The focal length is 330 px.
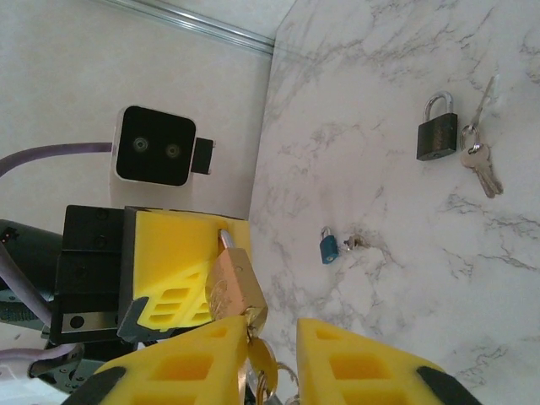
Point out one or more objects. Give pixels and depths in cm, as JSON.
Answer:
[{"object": "small blue padlock", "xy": [327, 248], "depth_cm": 37.3}, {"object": "brass key", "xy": [260, 365], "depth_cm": 9.2}, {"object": "dark padlock", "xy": [437, 134], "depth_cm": 24.2}, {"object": "marble table", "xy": [405, 278], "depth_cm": 26.6}, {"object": "brass padlock", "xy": [234, 291], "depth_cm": 9.8}]

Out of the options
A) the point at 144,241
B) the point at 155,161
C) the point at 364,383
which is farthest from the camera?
the point at 155,161

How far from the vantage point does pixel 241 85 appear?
2.756 feet

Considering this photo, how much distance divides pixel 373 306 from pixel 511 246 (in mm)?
135

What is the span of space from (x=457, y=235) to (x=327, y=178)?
8.28 inches

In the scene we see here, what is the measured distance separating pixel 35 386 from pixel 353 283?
286 millimetres

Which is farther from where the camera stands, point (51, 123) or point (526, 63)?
point (51, 123)

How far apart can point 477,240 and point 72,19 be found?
0.86 meters

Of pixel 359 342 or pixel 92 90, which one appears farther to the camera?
pixel 92 90

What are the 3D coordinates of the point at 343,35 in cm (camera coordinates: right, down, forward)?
(10.0, -23.0, 44.5)

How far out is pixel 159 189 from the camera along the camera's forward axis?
0.20 meters

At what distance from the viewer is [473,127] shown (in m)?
0.22

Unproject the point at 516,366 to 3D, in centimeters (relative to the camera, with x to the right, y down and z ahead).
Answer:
(13.3, 8.7, 17.8)

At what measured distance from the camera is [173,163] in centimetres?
19.5

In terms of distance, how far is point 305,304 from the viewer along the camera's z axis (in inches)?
16.53

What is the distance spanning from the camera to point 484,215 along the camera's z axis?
210 mm

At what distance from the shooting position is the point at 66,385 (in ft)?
0.86

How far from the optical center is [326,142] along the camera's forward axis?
0.44 m
